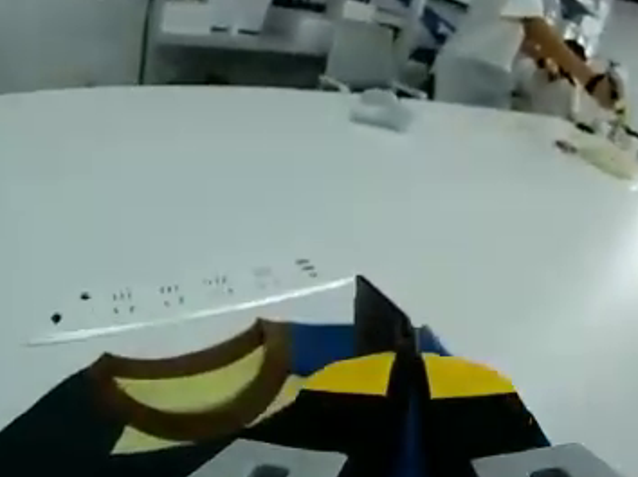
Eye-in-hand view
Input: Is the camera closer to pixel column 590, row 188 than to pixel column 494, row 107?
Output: Yes
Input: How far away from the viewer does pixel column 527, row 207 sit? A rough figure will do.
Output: Approx. 0.54 metres
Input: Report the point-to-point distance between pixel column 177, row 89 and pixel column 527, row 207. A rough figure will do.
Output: Approx. 0.70 metres
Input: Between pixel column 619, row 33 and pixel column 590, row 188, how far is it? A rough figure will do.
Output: Approx. 5.00 metres
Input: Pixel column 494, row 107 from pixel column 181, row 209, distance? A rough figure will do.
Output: Approx. 1.28 metres
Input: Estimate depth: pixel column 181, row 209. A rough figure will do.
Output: Approx. 0.38 metres
